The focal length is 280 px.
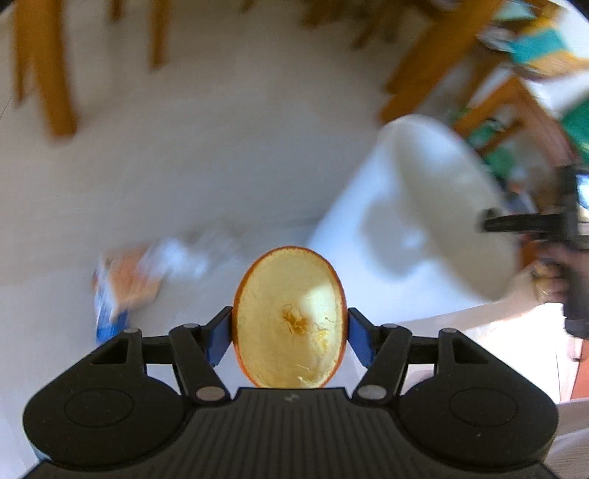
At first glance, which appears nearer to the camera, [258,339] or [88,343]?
[258,339]

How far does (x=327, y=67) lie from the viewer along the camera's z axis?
2.358 feet

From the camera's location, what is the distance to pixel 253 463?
0.132 ft

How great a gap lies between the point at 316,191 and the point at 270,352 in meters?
0.43

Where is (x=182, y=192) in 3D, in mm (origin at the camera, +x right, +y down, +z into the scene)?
(-188, -99, 438)

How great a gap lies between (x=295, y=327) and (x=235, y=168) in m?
0.42

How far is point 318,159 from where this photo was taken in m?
0.55

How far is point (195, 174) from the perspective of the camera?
1.502 feet

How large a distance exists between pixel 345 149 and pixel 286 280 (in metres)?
0.53

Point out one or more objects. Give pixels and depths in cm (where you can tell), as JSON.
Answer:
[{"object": "blurred blue-orange carton", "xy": [117, 291], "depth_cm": 32.1}, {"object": "white plastic bin", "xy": [434, 206]}]

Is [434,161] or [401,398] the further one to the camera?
[434,161]

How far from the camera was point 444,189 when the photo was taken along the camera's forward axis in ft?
1.04

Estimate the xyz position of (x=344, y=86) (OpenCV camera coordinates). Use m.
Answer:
(0.157, -0.487, 0.699)

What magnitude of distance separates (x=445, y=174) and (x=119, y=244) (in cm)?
48.7

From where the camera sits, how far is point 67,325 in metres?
0.30

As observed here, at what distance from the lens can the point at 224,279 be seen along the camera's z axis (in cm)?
40.6

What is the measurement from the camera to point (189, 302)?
1.234ft

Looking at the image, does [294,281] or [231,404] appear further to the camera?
[294,281]
